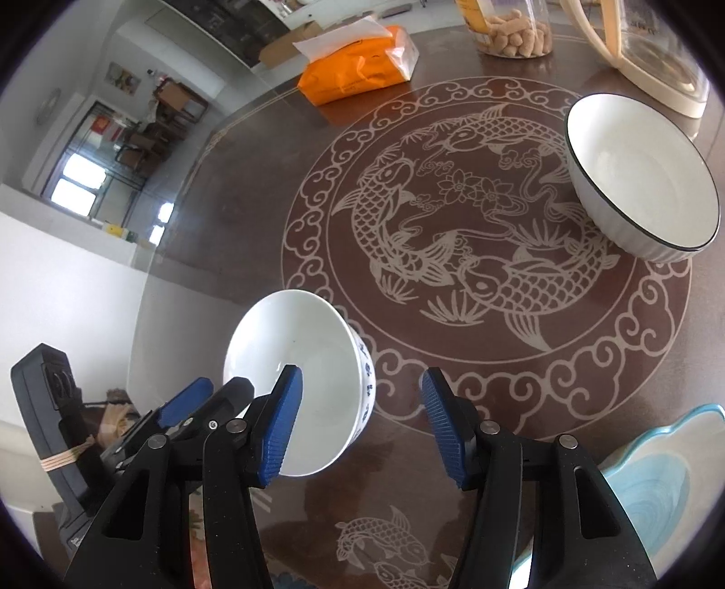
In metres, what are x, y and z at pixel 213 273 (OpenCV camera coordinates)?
(-0.190, -0.035, 0.332)

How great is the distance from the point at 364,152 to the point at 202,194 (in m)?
0.36

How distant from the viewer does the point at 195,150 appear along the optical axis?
96.62 inches

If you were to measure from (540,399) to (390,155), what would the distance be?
231 millimetres

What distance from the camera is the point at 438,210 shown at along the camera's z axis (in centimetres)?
19.6

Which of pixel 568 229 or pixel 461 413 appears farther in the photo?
pixel 568 229

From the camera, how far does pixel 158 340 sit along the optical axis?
0.39 meters

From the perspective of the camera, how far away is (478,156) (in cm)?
18.9

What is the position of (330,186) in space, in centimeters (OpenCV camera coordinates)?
(-2.8, -11.2, 26.1)

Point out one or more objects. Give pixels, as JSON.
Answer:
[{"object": "pale blue dish", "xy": [657, 490]}]

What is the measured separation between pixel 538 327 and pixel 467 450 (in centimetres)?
11.1

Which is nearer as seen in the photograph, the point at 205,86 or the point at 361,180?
the point at 361,180

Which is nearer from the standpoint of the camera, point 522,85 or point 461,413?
point 461,413

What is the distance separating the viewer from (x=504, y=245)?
16.5cm

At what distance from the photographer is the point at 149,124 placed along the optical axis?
259.2 cm

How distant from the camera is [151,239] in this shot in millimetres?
2506

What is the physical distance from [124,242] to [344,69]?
3494 mm

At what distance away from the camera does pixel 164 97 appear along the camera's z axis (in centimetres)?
237.8
